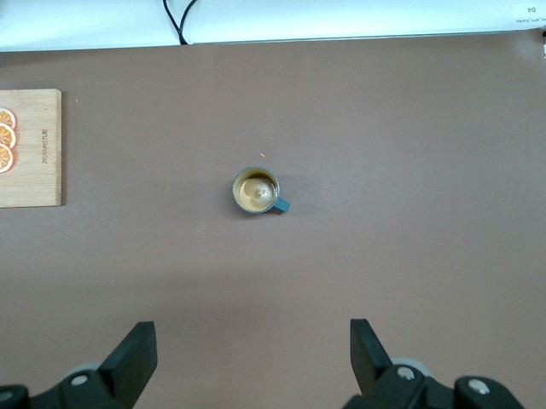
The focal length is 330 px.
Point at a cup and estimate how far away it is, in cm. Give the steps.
Position in the image: (254, 189)
Edges: (232, 191), (279, 188)
Apparent size = √((279 − 232)² + (191 − 188)²) = 47 px
Actual size ≈ 8.9 cm
Distance from the camera = focal length × actual size ÷ apparent size = 330 × 8.9 ÷ 47 = 62.5 cm
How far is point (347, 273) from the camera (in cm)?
65.8
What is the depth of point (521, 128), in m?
0.671
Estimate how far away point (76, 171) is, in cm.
67.1
